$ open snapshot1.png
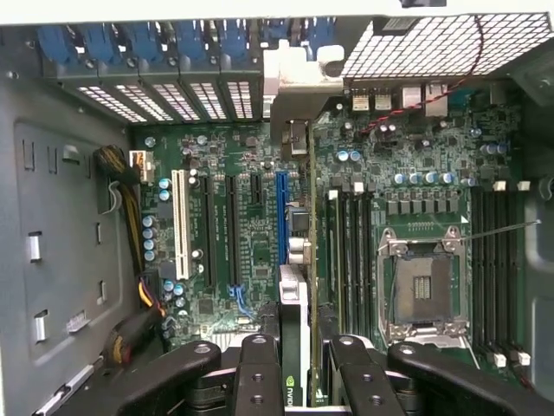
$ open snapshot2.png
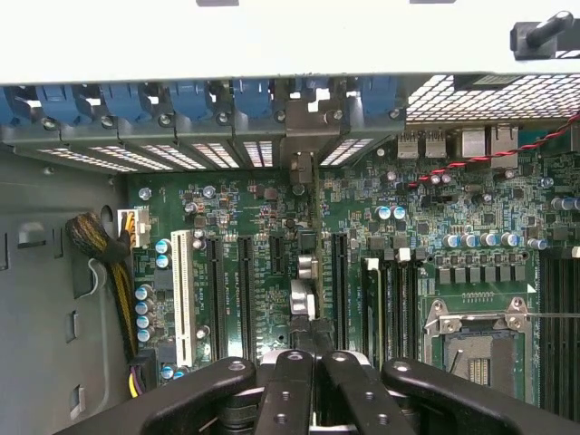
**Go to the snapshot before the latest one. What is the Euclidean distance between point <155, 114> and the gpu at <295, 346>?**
19.1 centimetres

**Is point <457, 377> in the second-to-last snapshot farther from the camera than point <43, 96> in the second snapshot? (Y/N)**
N

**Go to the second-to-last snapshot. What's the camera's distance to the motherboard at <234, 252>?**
27.7 centimetres

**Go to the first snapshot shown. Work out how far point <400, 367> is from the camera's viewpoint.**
9.7 centimetres

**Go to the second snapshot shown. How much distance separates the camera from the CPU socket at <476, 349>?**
24.1 centimetres

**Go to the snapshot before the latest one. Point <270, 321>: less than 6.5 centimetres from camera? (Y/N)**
N

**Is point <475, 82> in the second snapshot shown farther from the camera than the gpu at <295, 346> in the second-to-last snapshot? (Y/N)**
N

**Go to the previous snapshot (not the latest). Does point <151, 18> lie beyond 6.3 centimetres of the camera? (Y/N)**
Y

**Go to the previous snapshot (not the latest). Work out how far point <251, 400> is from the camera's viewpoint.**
7.5 centimetres

